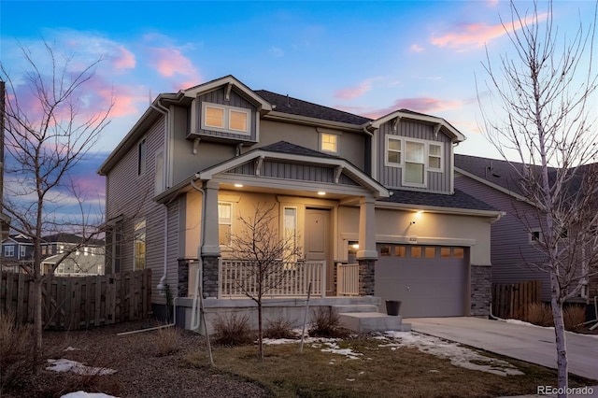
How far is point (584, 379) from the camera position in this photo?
371 inches

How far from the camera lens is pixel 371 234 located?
49.3 ft

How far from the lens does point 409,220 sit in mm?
17156

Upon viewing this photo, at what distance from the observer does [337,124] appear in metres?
17.3

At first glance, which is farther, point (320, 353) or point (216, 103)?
point (216, 103)

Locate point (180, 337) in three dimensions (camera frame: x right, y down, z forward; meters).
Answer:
(-2.57, 3.02, 12.06)

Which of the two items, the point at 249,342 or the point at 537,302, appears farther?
the point at 537,302

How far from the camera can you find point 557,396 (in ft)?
26.1

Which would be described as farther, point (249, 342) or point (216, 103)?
point (216, 103)

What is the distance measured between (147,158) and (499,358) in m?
12.2

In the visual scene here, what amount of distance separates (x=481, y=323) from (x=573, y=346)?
10.8ft

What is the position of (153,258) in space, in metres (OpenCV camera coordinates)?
(-4.51, 1.84, 17.20)

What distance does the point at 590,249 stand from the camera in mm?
7418

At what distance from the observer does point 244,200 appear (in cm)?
1526

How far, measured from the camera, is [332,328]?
12.3m

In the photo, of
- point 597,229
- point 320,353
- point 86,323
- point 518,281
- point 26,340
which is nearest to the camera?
point 597,229

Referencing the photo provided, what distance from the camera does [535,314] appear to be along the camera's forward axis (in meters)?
16.3

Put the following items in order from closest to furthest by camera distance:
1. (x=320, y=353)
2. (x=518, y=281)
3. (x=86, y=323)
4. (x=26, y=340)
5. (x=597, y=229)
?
1. (x=597, y=229)
2. (x=26, y=340)
3. (x=320, y=353)
4. (x=86, y=323)
5. (x=518, y=281)

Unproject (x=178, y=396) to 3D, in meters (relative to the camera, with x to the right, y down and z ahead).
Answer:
(-1.57, 2.59, 7.26)

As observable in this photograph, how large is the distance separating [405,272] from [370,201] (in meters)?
3.25

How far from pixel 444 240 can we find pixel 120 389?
12610 mm

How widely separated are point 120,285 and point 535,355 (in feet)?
35.5

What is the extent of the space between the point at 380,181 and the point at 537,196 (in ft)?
33.6
